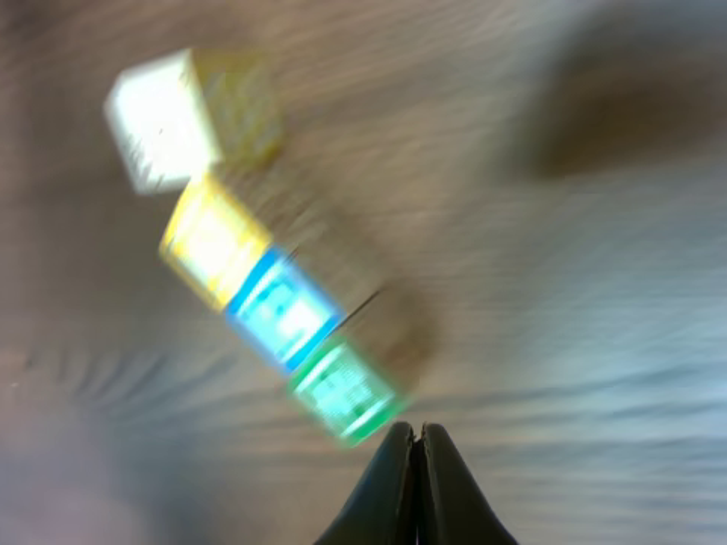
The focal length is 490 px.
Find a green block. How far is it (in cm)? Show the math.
Location: (336, 385)
Endpoints: (309, 356), (377, 428)
Apparent span = sqrt((377 - 309)^2 + (428 - 356)^2) = 99 px
Physical span ≈ 3.1 cm
Distance from the camera = focal length * physical span / apparent span = 490 * 3.1 / 99 = 15.3 cm
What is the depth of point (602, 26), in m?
0.11
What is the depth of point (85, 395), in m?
0.29
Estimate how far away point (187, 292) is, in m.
0.21
